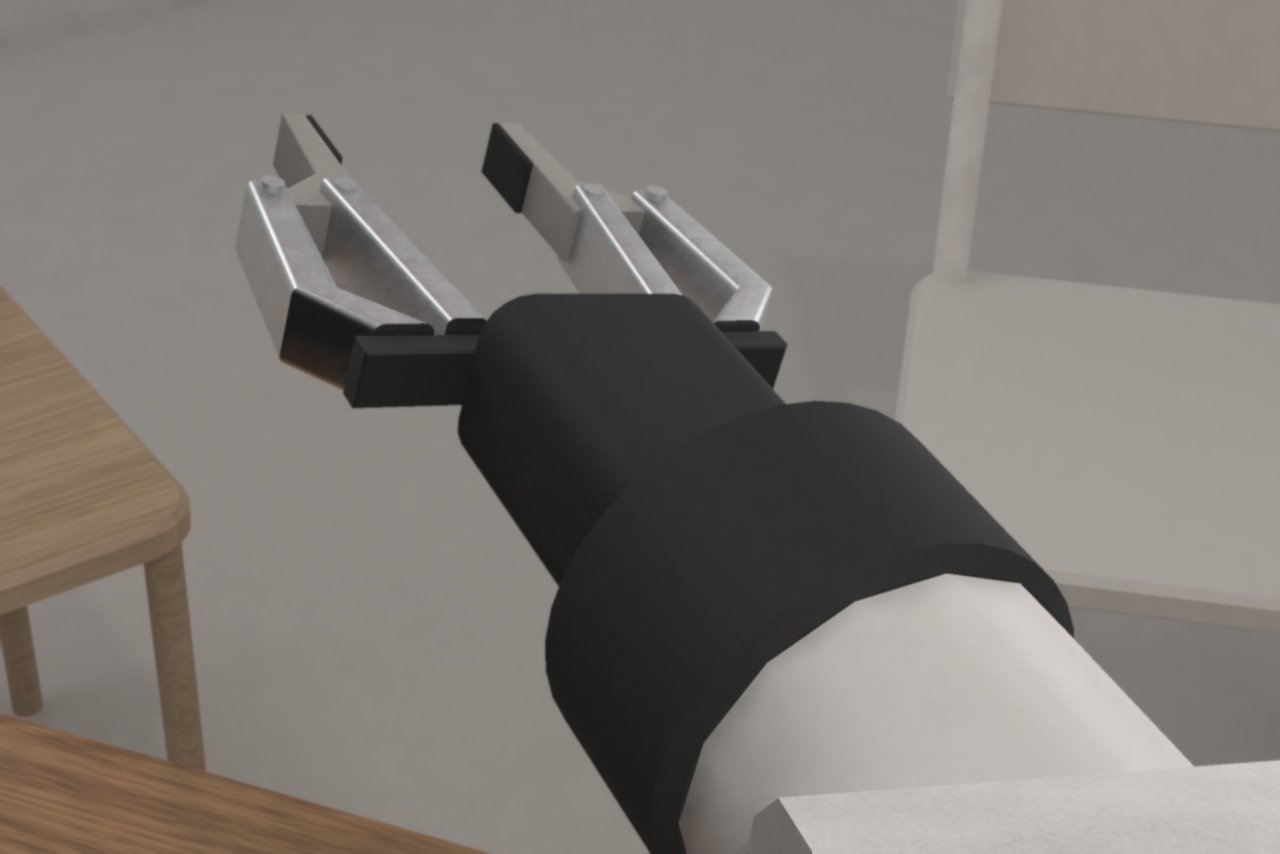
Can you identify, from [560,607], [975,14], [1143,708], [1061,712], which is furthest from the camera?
[1143,708]

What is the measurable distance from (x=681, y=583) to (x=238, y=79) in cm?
297.7

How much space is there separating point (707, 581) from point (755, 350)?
11.3 centimetres

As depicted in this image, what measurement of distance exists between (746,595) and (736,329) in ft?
0.40

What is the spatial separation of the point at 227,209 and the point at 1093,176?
118.0 centimetres

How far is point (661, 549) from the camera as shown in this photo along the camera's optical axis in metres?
0.32

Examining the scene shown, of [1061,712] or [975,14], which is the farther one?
[975,14]

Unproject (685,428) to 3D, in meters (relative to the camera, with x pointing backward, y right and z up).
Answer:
(-0.355, 0.007, 0.000)

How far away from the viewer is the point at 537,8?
3429mm

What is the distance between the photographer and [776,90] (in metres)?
3.20

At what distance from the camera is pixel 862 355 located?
2595 mm

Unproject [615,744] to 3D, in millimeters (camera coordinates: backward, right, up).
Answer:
(-317, -4, -46)

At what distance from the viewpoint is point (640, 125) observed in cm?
309.3

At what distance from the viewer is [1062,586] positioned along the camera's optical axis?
4.903 feet

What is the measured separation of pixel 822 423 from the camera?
12.91 inches

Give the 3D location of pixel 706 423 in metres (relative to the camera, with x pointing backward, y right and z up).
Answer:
(-0.358, 0.011, 0.001)

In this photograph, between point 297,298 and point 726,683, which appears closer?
point 726,683

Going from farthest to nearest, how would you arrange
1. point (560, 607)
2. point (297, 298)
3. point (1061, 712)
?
1. point (297, 298)
2. point (560, 607)
3. point (1061, 712)

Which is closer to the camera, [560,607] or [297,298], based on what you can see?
[560,607]

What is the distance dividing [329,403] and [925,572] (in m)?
2.21

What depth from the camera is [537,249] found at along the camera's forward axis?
2.79m

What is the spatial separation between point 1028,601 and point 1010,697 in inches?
1.08

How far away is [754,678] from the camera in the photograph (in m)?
0.30
